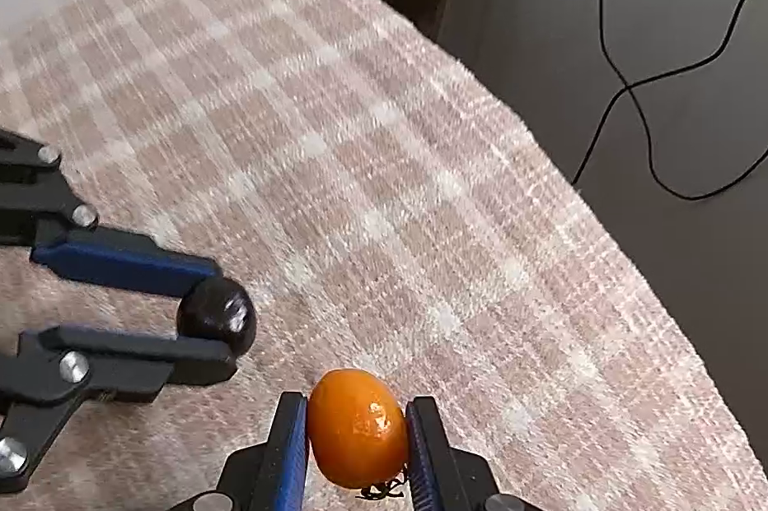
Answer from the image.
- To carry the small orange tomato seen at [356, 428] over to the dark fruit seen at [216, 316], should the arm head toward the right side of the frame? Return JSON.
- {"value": "no"}
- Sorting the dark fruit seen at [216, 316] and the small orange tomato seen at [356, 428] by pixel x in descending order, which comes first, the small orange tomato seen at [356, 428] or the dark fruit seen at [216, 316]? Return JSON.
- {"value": "the small orange tomato"}
